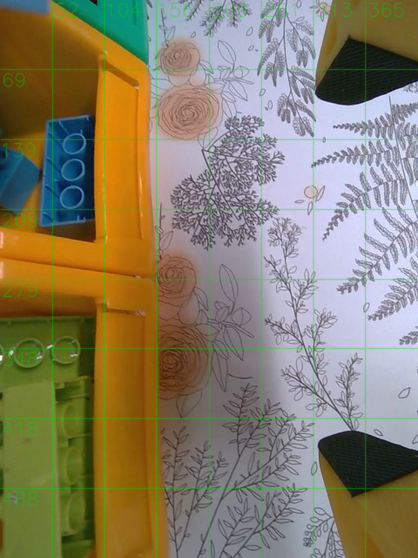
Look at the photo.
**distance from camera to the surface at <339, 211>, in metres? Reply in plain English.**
It's 0.182 meters away.

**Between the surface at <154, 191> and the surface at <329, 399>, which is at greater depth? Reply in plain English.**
Farther: the surface at <154, 191>

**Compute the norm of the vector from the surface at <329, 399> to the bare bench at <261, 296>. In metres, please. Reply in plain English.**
I'd say 0.059 meters.

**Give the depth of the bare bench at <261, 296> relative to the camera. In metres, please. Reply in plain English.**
The depth is 0.177 meters.

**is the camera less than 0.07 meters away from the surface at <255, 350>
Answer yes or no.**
no

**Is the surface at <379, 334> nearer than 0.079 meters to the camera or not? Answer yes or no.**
no

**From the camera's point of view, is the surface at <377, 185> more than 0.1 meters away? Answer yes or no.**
yes

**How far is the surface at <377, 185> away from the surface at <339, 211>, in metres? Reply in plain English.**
Roughly 0.026 meters.

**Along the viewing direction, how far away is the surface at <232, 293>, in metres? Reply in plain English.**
It's 0.179 meters away.

